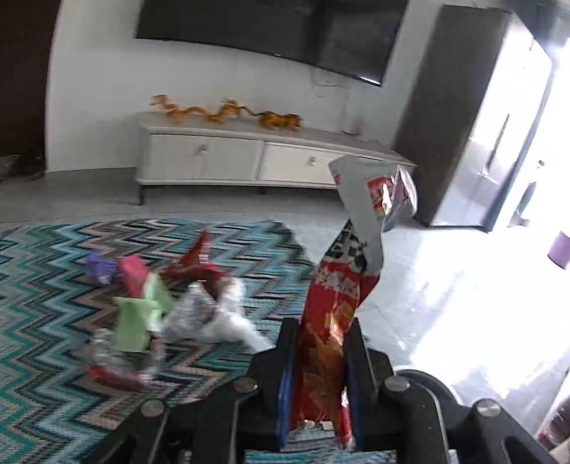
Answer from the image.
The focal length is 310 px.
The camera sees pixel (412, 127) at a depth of 2.10 meters.
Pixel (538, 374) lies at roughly 0.95 meters from the camera.
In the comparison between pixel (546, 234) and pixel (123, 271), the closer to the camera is pixel (123, 271).
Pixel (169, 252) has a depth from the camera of 0.46 meters.
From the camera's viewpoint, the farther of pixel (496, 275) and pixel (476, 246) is pixel (476, 246).
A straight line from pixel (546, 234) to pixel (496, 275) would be 2.22 meters long.
